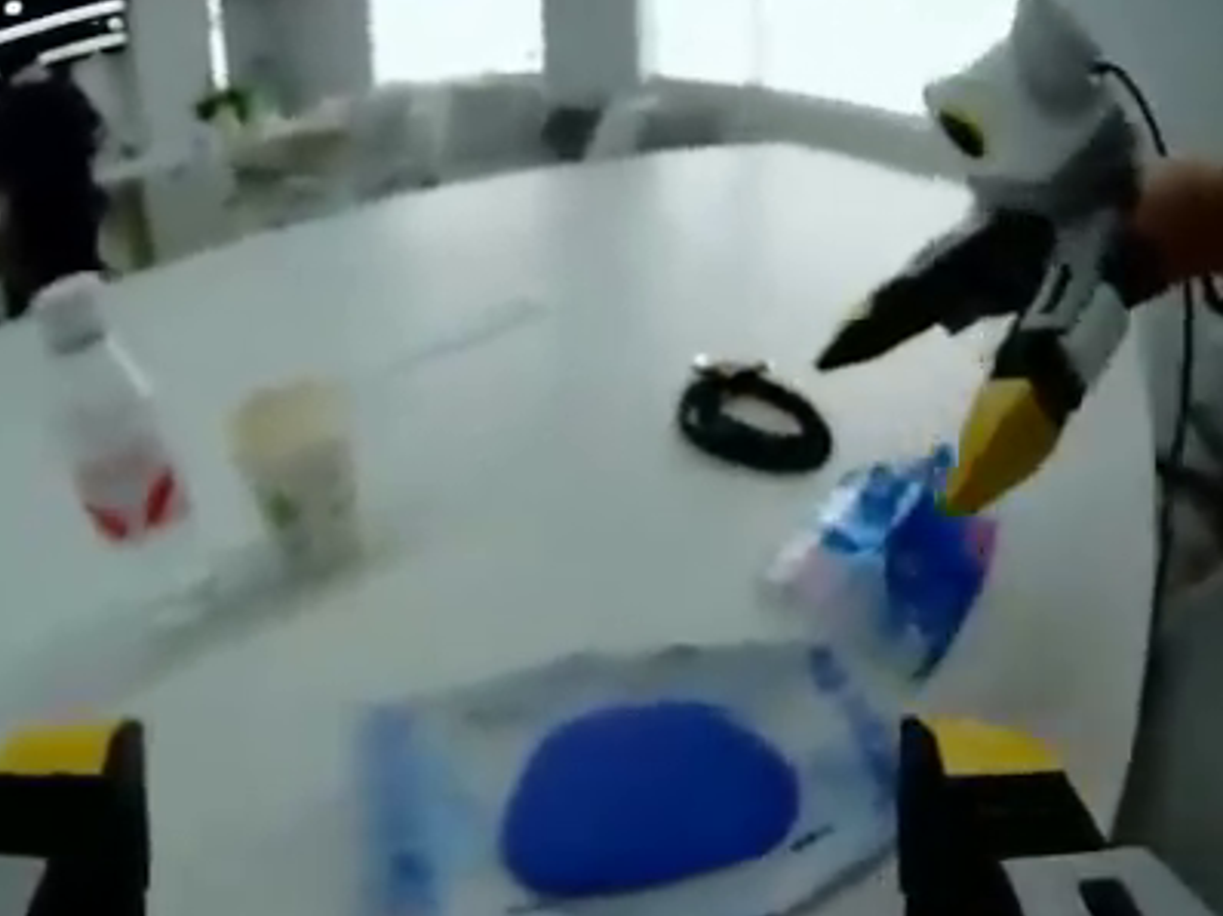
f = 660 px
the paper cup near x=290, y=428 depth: 31 centimetres
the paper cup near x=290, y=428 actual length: 10 centimetres
